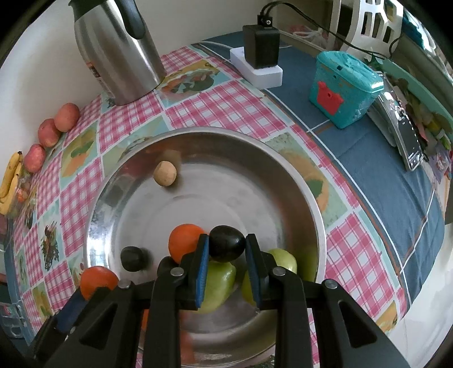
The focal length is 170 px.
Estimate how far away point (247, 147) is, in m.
0.156
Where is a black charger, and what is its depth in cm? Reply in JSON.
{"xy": [260, 48], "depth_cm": 16.6}
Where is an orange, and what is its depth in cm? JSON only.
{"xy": [184, 241], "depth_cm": 13.0}
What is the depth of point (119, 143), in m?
0.219
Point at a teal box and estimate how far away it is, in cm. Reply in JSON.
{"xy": [344, 88], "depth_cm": 13.4}
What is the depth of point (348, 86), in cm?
12.8
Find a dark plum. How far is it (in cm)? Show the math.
Pixel: (226, 248)
Edge pixels: (227, 225), (227, 262)
Size in the image = 262 - 225 = 37 px
Physical size ≈ 2.6 cm
Distance from the camera = focal length × physical size / size in the image = 170 × 2.6 / 37 = 11.9 cm
